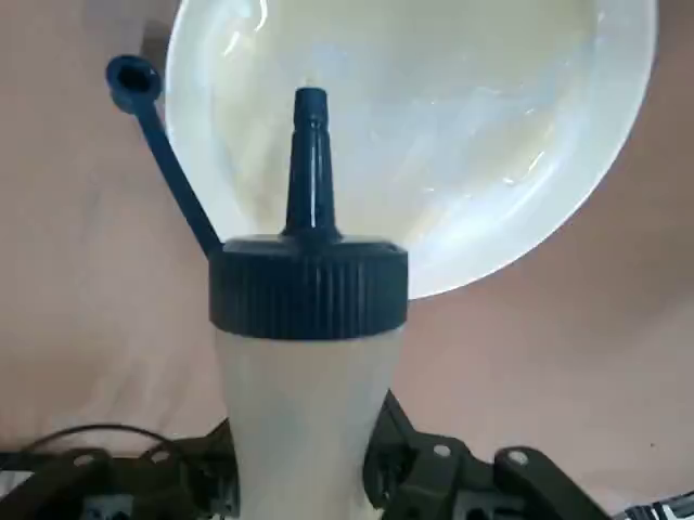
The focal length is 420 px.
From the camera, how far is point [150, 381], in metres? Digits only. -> 0.295
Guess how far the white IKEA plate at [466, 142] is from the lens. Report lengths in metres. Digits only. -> 0.189
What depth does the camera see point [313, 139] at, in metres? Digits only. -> 0.102
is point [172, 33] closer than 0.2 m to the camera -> yes
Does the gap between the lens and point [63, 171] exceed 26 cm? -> no
